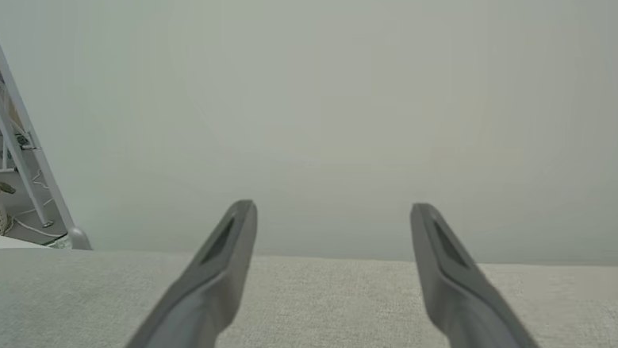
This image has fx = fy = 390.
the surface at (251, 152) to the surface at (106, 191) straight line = 34.0 centimetres
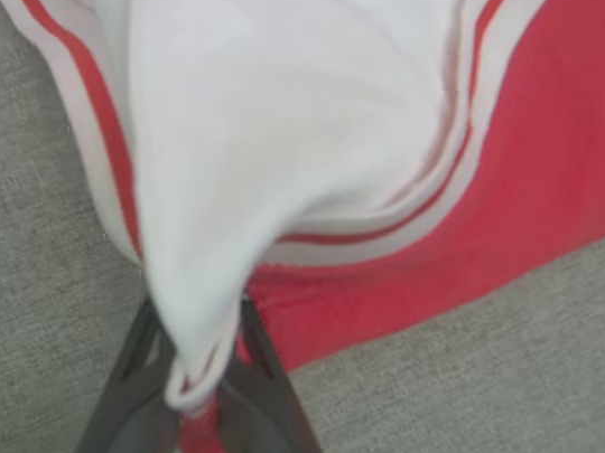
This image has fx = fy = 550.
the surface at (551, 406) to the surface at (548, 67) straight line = 8.8 centimetres
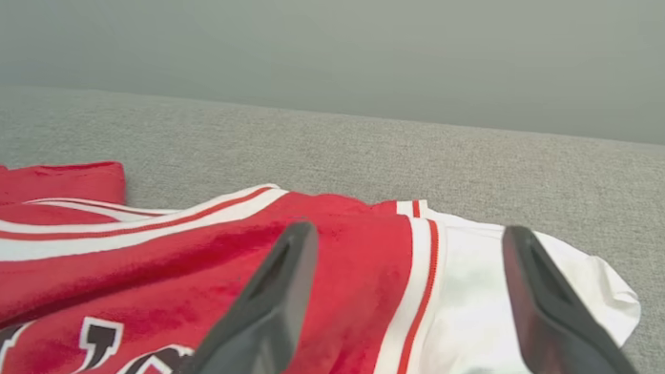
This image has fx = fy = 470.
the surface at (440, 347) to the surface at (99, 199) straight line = 19.5 centimetres
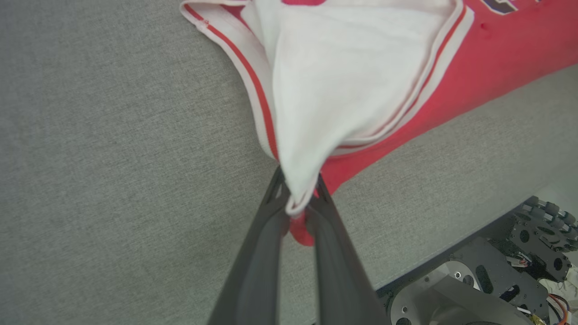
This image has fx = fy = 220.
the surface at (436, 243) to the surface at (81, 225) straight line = 26.4 centimetres
